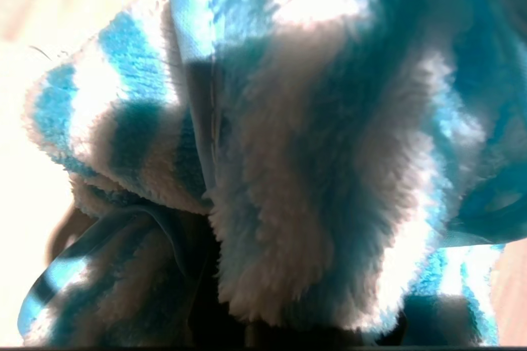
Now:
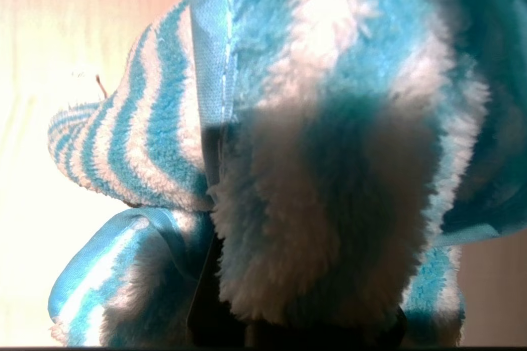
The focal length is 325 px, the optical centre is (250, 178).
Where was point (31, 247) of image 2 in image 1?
out of view
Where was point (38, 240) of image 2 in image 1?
out of view
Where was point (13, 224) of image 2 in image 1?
out of view
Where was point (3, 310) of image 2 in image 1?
out of view
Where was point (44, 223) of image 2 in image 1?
out of view
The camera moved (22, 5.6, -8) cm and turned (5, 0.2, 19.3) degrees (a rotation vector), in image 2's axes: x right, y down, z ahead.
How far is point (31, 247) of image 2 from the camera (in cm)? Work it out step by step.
In image 1: out of view, so can't triangulate
Depth: about 19.8 cm
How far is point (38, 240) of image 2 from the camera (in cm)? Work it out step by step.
In image 1: out of view, so can't triangulate
Depth: about 20.0 cm
